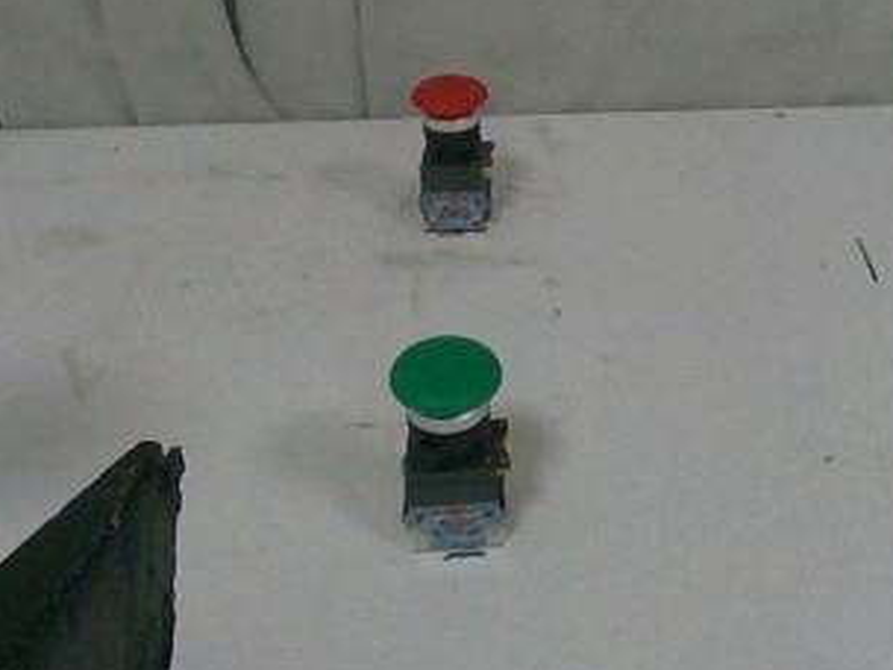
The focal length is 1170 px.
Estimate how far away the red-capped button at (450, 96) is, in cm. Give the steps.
Physical size ≈ 3.6 cm
Edge pixels: (412, 96), (486, 96)
Size in the image = 486 - 412 = 74 px
Distance = focal length · physical size / size in the image = 1170 · 3.6 / 74 = 56.9 cm
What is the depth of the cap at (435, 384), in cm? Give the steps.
Physical size ≈ 3.7 cm
Edge pixels: (392, 384), (500, 384)
Size in the image = 500 - 392 = 108 px
Distance = focal length · physical size / size in the image = 1170 · 3.7 / 108 = 40.1 cm
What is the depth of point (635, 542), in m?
0.43
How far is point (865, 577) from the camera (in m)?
0.41
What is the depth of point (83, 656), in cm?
8.2
